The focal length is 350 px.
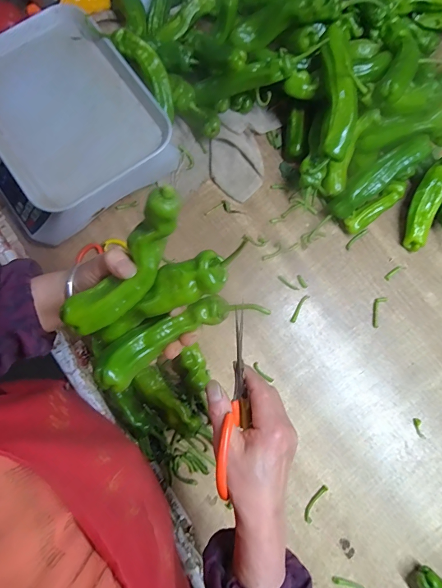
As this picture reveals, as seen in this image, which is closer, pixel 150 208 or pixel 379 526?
pixel 150 208

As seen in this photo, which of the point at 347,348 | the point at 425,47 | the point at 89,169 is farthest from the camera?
the point at 425,47

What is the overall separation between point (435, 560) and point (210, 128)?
71.6 cm

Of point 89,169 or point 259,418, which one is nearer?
point 259,418

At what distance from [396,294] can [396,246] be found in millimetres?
81

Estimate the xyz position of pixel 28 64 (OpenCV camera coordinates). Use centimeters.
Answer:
(-28.7, -34.3, 52.2)

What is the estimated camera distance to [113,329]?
0.32 m

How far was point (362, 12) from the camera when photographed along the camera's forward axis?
554 mm

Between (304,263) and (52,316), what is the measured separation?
0.38 meters

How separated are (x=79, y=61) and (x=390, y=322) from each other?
0.62 meters

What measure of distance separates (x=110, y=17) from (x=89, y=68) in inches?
8.22

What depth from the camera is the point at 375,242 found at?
0.58m

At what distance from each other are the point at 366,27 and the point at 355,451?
2.200 ft

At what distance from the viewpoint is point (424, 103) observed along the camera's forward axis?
0.56 metres

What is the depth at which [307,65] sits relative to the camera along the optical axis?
0.54 meters

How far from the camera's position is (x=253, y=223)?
578 millimetres

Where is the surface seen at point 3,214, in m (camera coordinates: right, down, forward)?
(-0.357, -0.131, 0.575)

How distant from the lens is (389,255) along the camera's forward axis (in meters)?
0.57

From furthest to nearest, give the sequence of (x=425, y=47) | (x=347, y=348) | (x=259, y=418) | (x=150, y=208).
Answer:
1. (x=425, y=47)
2. (x=347, y=348)
3. (x=259, y=418)
4. (x=150, y=208)

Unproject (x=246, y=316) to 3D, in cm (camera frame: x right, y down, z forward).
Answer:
(4.0, 3.6, 55.5)

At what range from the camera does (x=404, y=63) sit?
1.617 feet

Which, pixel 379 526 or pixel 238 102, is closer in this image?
pixel 379 526

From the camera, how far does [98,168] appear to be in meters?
0.48
